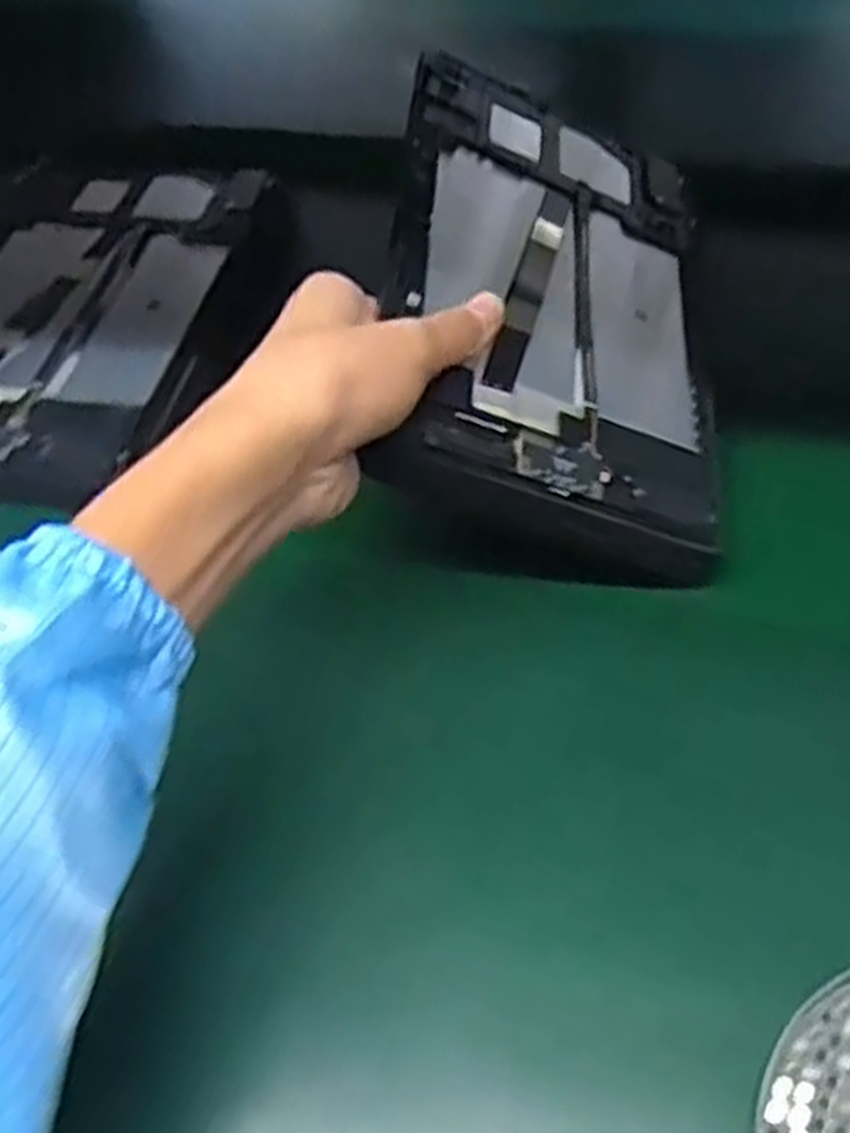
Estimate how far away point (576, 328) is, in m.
0.471
